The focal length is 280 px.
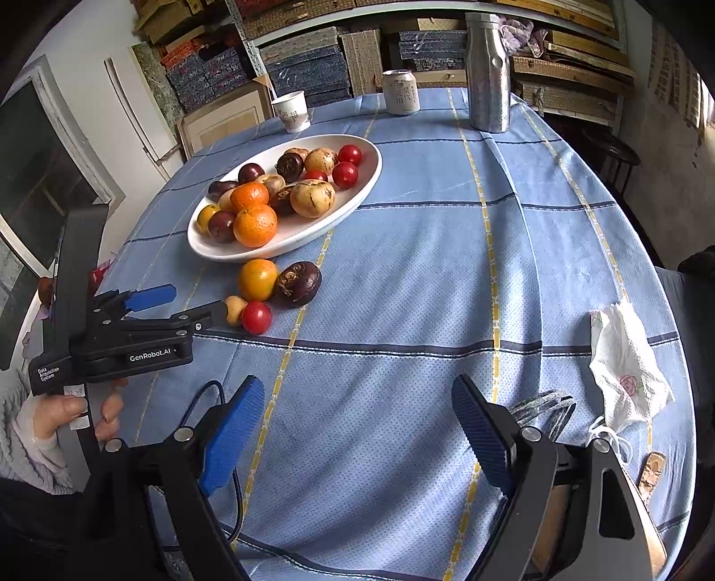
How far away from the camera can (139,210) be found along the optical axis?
1062 millimetres

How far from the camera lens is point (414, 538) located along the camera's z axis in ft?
0.384

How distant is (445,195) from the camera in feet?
0.896

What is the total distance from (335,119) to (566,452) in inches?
24.35

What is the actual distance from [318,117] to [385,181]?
1.181ft

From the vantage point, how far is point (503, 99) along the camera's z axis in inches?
11.46

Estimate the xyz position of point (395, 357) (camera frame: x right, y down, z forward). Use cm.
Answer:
(2.5, 3.7, 19.1)

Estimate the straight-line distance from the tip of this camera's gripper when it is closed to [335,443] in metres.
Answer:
0.069

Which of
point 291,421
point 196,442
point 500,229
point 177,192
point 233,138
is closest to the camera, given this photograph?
point 196,442

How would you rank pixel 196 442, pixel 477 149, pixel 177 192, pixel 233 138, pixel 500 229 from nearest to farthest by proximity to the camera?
1. pixel 196 442
2. pixel 500 229
3. pixel 477 149
4. pixel 177 192
5. pixel 233 138

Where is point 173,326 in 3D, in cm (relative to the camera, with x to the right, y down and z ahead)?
(-11.6, 1.4, 14.4)

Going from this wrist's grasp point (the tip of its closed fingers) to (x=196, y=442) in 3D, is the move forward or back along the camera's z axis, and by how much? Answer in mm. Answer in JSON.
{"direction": "back", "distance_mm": 62}

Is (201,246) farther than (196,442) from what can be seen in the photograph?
Yes

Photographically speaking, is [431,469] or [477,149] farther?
[477,149]

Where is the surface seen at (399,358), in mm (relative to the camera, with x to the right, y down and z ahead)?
(28, 38, 189)

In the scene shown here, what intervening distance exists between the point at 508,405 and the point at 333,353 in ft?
0.426

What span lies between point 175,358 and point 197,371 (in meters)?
0.099

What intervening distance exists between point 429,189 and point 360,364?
0.209m

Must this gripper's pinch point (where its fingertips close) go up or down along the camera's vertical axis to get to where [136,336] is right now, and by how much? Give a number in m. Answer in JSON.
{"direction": "up", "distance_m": 0.018}

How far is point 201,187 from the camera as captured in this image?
0.457 m

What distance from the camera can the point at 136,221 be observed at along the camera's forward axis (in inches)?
41.36

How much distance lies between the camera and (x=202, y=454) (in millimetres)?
64

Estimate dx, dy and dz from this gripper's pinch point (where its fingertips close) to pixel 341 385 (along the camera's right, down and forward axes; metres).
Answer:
(-0.014, 0.021, 0.060)

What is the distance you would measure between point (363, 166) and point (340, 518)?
34.6cm

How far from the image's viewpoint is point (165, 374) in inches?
9.01

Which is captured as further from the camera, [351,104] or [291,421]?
[351,104]

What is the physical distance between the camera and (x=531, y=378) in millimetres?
151
